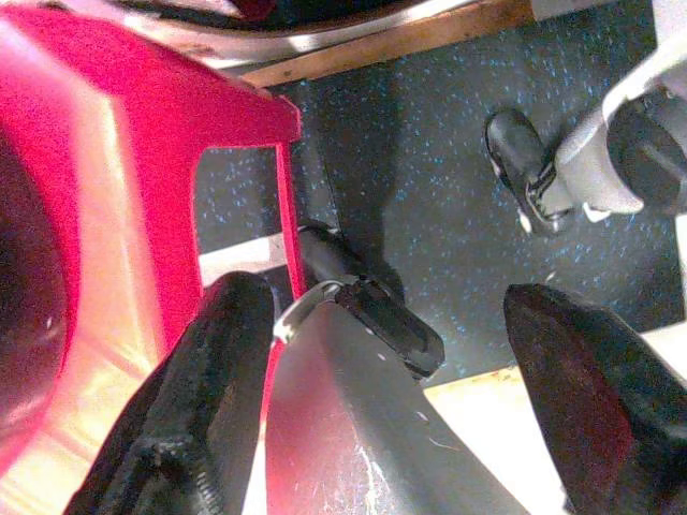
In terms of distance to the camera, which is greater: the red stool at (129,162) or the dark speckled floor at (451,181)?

The dark speckled floor.

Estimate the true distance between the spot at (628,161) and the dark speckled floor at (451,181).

37.0 centimetres.

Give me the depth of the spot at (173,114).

23.3 centimetres.

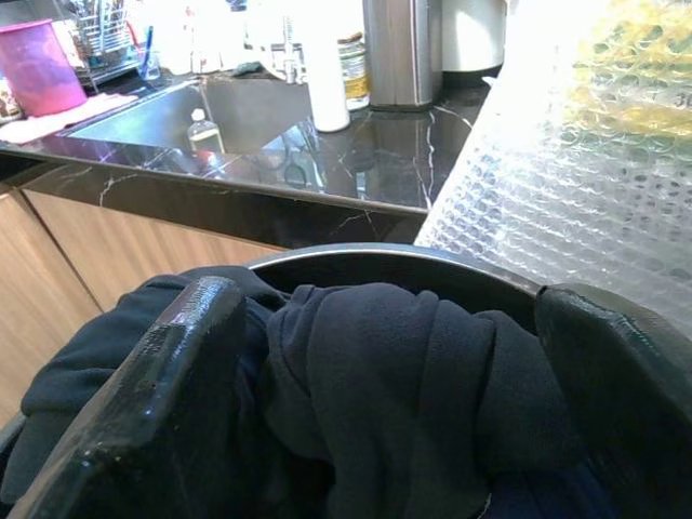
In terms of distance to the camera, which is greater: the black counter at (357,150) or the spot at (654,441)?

The black counter at (357,150).

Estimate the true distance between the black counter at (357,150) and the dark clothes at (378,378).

52.6 centimetres.

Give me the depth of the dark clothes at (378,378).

14.8 centimetres.

